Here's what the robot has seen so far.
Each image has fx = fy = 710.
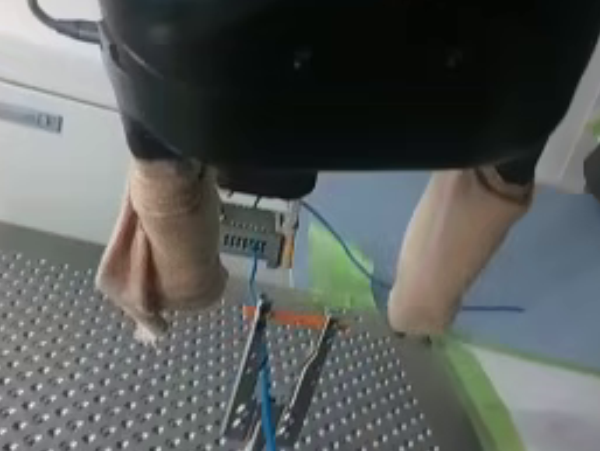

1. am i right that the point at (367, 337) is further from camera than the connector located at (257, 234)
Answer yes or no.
yes
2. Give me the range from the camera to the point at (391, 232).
About 946 mm.
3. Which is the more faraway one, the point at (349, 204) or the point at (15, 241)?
The point at (349, 204), by depth.
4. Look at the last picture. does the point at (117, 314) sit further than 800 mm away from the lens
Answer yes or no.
no
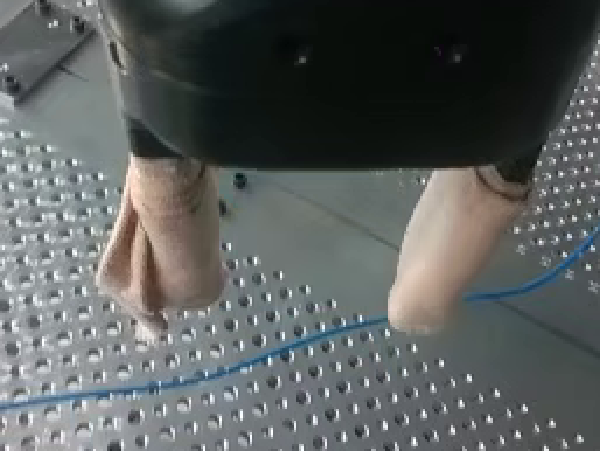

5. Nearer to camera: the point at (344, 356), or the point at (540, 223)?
Closer: the point at (344, 356)
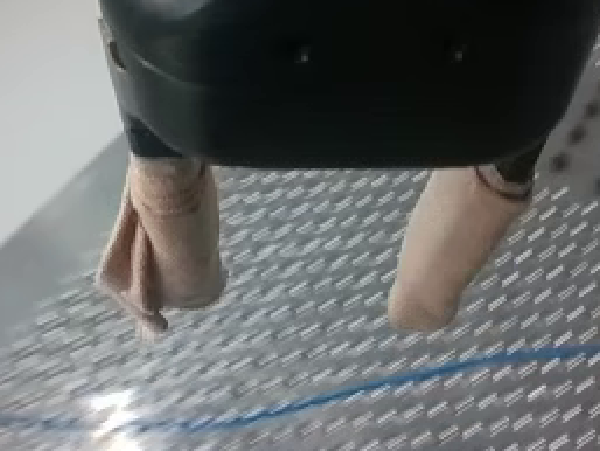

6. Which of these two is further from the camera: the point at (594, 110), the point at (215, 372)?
I'd go with the point at (594, 110).
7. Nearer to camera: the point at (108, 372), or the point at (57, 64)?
Should be the point at (108, 372).
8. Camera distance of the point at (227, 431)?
Roughly 367 mm from the viewpoint.
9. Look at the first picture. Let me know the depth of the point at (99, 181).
Depth: 1087 mm.
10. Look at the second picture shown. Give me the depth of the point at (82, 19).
546 mm.
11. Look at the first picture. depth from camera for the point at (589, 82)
I'd say 1399 mm.
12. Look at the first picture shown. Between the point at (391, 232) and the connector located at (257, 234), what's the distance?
Best guess: 490 mm.
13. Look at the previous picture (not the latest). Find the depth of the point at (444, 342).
I'd estimate 475 mm.
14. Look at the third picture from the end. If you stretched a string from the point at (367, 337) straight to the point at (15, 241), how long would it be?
Estimated: 331 mm.
